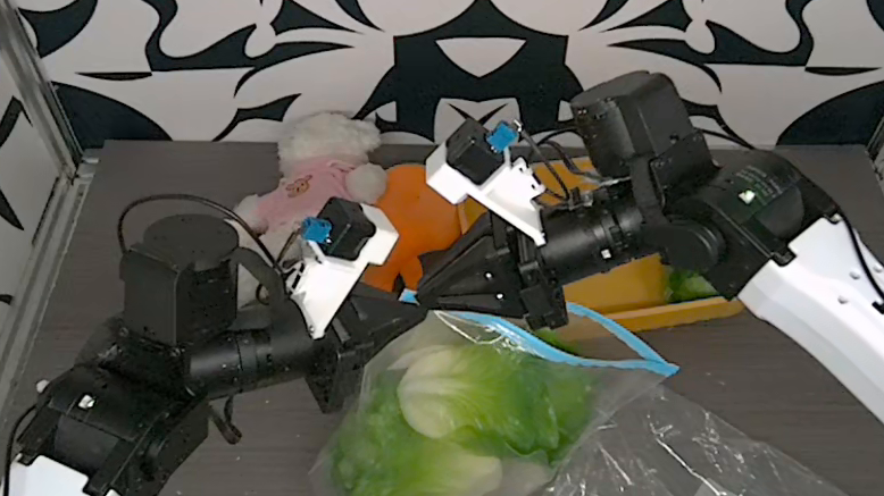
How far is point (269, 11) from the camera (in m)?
1.10
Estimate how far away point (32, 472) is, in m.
0.47
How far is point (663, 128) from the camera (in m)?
0.54
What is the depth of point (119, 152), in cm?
124.1
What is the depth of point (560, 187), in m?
0.57
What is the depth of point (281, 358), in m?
0.58
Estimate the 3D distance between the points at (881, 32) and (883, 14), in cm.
3.1
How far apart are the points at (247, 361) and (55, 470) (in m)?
0.13
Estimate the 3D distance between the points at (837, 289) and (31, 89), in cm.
104.6
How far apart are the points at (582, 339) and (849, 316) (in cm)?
27.1
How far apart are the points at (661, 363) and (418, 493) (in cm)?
25.8
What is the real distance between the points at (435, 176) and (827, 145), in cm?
93.0
